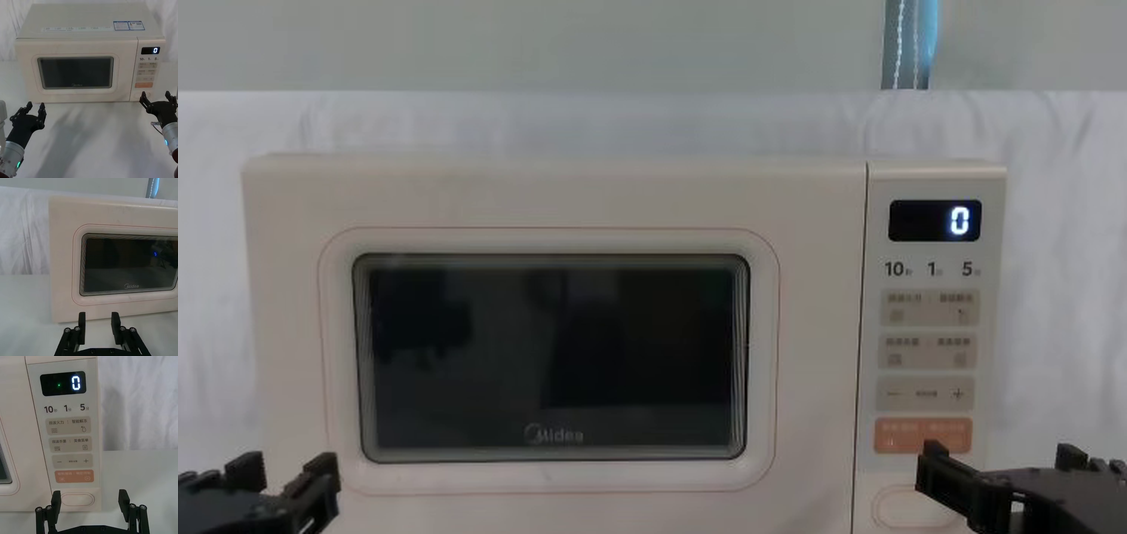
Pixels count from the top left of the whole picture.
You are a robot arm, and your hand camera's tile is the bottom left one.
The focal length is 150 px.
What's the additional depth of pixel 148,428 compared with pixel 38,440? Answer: 13.3 in
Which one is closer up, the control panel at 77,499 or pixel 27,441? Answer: pixel 27,441
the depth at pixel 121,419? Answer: 20.7 in
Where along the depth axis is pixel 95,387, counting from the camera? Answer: 6.7 in
